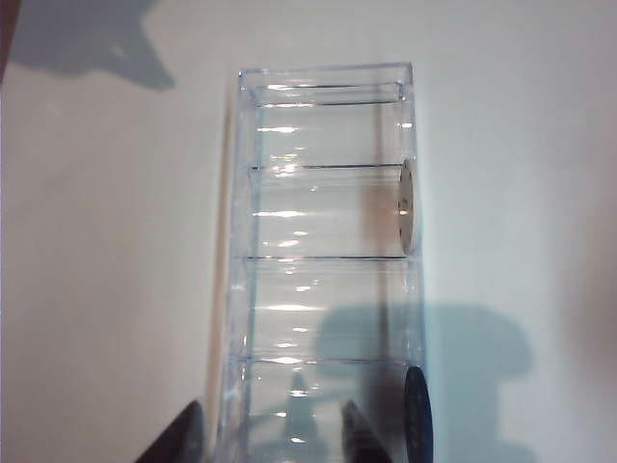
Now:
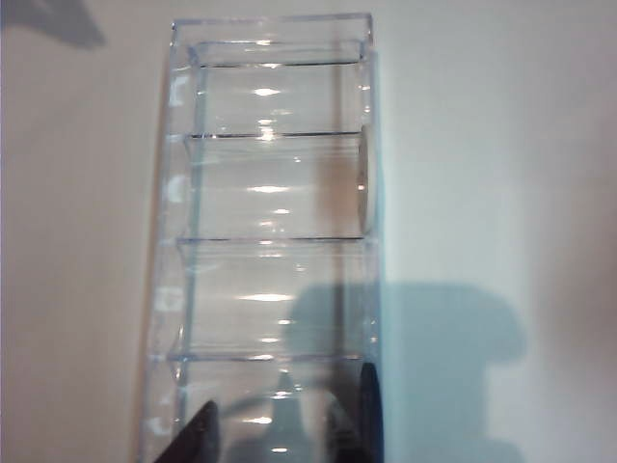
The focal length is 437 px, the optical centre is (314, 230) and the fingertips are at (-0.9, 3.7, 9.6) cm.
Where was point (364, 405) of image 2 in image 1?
[411, 405]
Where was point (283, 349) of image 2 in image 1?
[333, 354]
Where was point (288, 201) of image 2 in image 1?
[336, 223]
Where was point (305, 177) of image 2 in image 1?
[350, 203]
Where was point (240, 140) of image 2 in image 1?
[293, 170]
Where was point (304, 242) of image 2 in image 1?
[350, 260]
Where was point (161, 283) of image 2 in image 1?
[227, 295]
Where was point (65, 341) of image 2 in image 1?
[144, 343]
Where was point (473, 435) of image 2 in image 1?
[491, 437]
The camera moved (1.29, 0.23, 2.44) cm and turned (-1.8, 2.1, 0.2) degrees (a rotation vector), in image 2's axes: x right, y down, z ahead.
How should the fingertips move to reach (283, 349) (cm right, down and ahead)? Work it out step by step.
Match in image 1: (333, 354)
Lens distortion: small
Corrected for the turn = (333, 354) rotated by (1.8, -2.1, -0.2) degrees = (317, 339)
Shift in x = 317 - 283 = 34 px
Pixels from centre = 317 - 314 = 3 px
Depth = (focal length * move right - pixels from centre * move ahead) / shift = (437 * 1.29 - 3 * 2.44) / 34 = (563.73 - 7.32) / 34 = 556.41 / 34 = 16.4 cm
Right of the camera = (x - centre x) * depth / focal length = (283 - 314) * 16.4 / 437 = -1.2 cm
Down from the camera = (y - centre y) * depth / focal length = (349 - 230) * 16.4 / 437 = 4.5 cm
From the fingertips = (right, down, depth) - fingertips = (-1.2, 4.5, 16.4) - (-0.9, 3.7, 9.6) = (-0.3, 0.8, 6.8) cm
Between the fingers? no
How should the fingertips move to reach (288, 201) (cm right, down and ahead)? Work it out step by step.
Match in image 1: (336, 223)
Lens distortion: small
Corrected for the turn = (336, 223) rotated by (1.8, -2.1, -0.2) degrees = (320, 209)
Shift in x = 320 - 288 = 32 px
Pixels from centre = 320 - 314 = 6 px
Depth = (focal length * move right - pixels from centre * move ahead) / shift = (437 * 1.29 - 6 * 2.44) / 32 = (563.73 - 14.64) / 32 = 549.09 / 32 = 17.2 cm
Right of the camera = (x - centre x) * depth / focal length = (288 - 314) * 17.2 / 437 = -1.0 cm
Down from the camera = (y - centre y) * depth / focal length = (201 - 230) * 17.2 / 437 = -1.1 cm
From the fingertips = (right, down, depth) - fingertips = (-1.0, -1.1, 17.2) - (-0.9, 3.7, 9.6) = (-0.1, -4.8, 7.6) cm
Between the fingers? no
